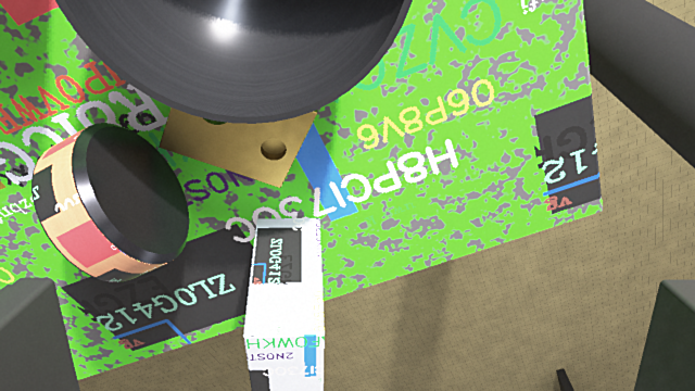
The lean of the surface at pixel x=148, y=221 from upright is 0 deg.
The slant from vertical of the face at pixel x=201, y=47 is 36 deg.
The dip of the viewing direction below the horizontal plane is 52 deg.
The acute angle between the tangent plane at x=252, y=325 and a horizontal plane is 90 deg.
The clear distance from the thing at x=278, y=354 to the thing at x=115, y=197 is 0.04 metres.
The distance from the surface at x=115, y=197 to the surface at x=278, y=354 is 0.12 metres.
